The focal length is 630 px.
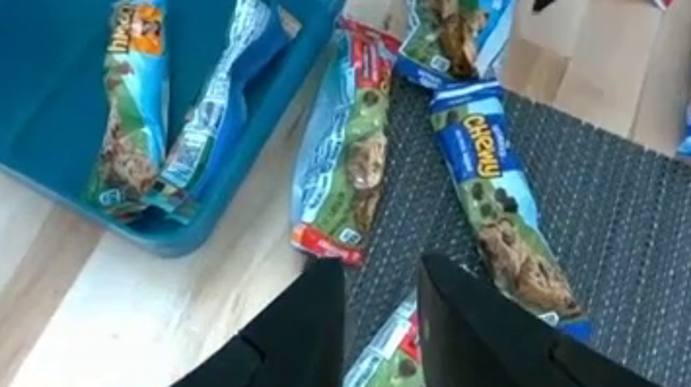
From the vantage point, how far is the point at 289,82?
300 millimetres

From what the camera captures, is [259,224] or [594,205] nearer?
[259,224]

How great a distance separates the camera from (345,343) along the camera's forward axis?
11.45 inches

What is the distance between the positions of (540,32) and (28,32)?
273 millimetres

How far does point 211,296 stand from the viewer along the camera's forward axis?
0.291m

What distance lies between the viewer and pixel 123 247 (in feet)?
0.960

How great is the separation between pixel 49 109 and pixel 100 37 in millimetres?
47

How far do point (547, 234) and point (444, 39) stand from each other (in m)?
0.114

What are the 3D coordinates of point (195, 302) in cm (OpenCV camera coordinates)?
(-6.9, 5.0, 28.9)

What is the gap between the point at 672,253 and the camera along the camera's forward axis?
0.328m

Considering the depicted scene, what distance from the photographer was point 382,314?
0.298 meters

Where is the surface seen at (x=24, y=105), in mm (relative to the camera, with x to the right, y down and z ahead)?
(-156, -43, 299)

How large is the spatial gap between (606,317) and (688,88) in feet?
0.493

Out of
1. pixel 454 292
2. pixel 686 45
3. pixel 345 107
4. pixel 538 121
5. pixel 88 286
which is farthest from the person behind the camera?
pixel 686 45

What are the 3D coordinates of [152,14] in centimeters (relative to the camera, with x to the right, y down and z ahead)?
(-9.6, -8.9, 31.0)

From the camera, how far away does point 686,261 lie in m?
0.327

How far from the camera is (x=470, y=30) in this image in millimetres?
332

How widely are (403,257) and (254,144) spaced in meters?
0.092

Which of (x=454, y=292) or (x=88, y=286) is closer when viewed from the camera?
(x=454, y=292)

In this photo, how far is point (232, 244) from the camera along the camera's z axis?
30.1 centimetres

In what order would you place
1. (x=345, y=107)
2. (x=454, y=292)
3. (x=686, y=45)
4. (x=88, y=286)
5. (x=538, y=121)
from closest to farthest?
(x=454, y=292) < (x=88, y=286) < (x=345, y=107) < (x=538, y=121) < (x=686, y=45)

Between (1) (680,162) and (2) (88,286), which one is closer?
(2) (88,286)

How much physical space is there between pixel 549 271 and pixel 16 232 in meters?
0.248
